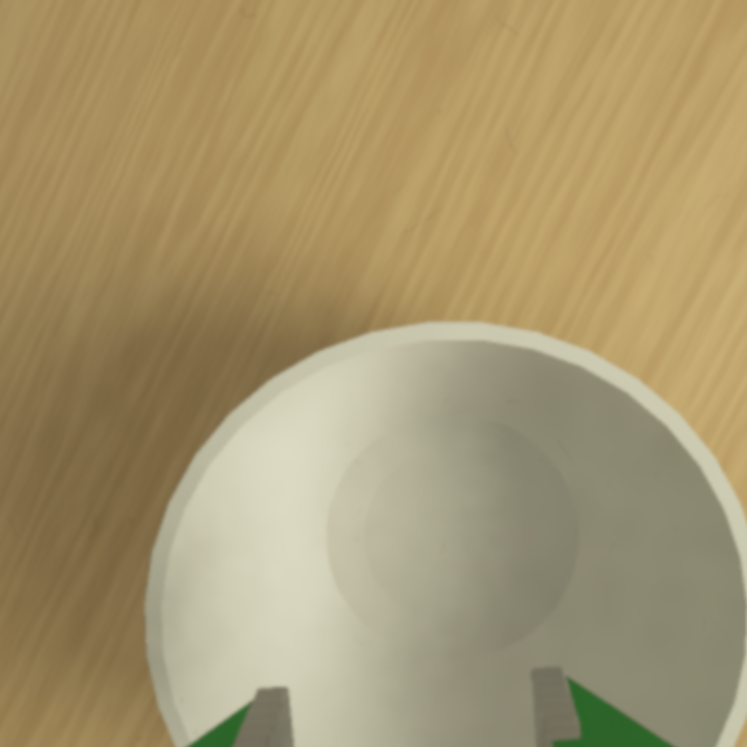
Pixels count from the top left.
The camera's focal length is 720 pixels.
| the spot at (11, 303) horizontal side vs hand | left |
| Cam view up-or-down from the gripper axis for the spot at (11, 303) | up |
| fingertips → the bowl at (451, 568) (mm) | 62 |
